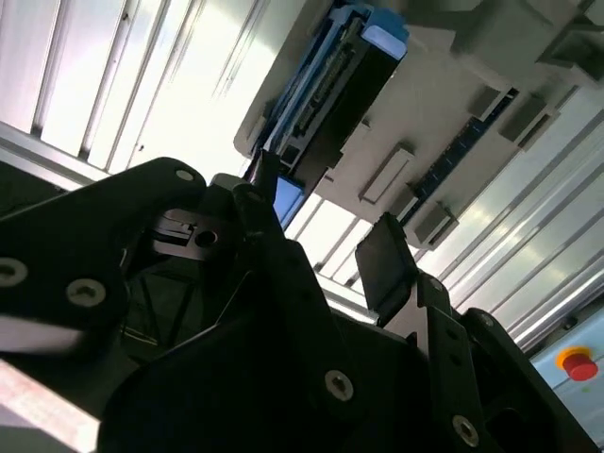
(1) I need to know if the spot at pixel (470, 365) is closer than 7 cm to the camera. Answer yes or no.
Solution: No
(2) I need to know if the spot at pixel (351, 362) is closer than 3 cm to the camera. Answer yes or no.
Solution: No
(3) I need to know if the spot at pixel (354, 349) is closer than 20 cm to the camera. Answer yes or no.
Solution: Yes
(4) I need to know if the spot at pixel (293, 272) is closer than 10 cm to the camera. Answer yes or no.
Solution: Yes
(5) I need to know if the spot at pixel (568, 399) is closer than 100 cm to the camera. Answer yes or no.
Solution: Yes
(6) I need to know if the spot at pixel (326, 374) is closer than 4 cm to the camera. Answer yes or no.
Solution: No
